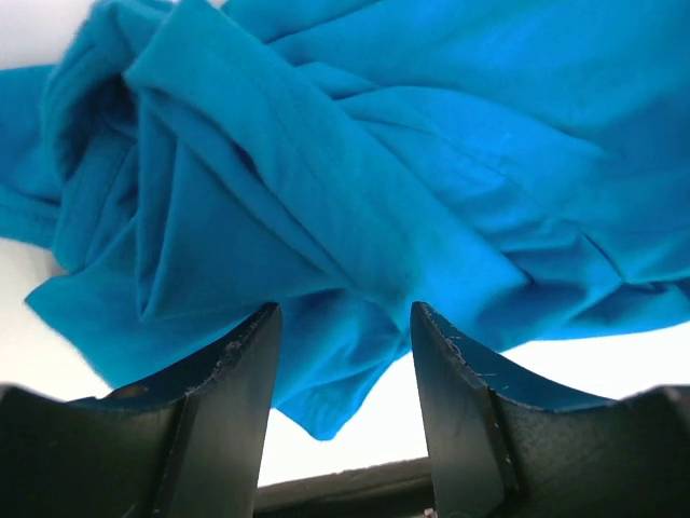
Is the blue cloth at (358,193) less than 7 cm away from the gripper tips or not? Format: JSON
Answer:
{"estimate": true}
